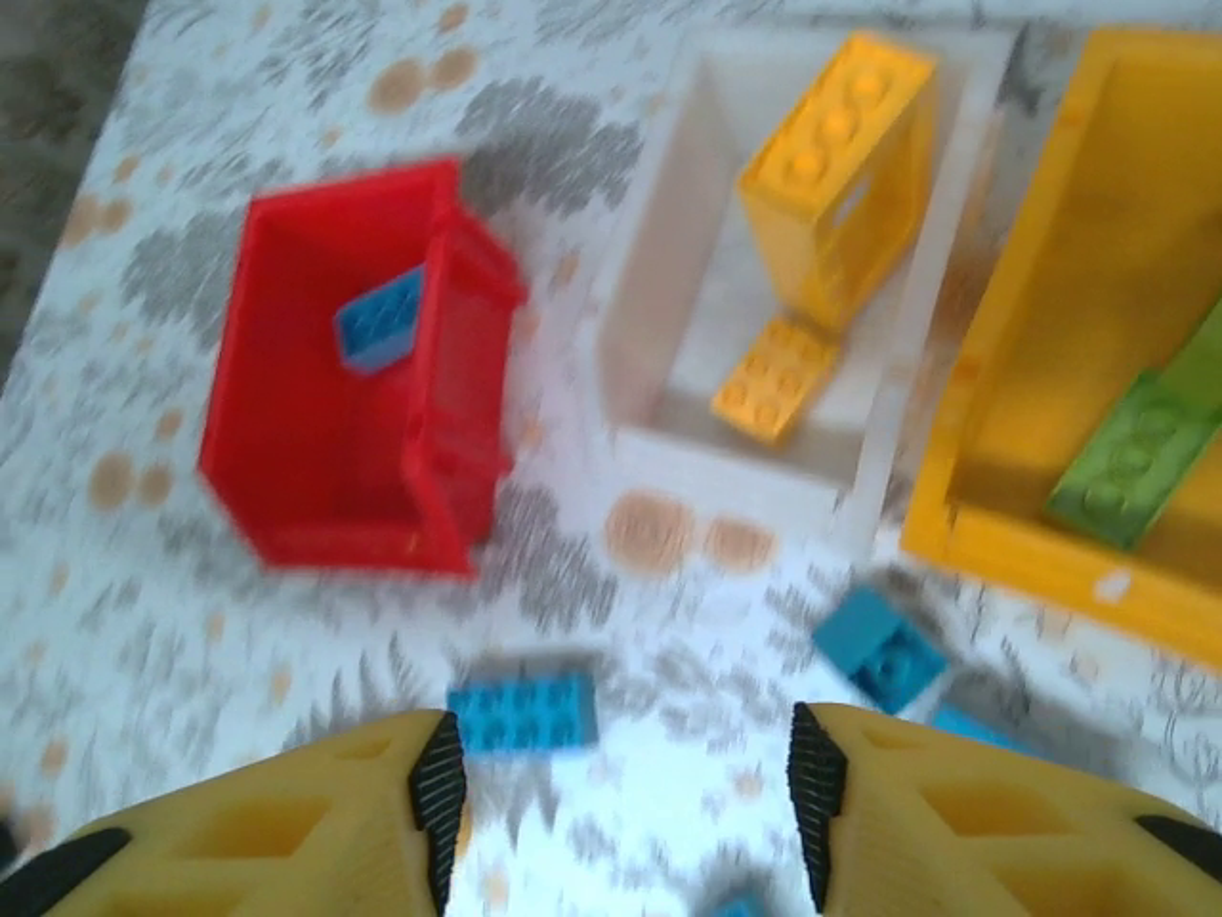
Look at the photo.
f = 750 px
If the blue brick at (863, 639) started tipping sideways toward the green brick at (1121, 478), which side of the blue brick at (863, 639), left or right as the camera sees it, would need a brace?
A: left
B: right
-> B
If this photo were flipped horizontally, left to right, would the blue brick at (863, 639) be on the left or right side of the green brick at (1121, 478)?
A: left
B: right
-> B
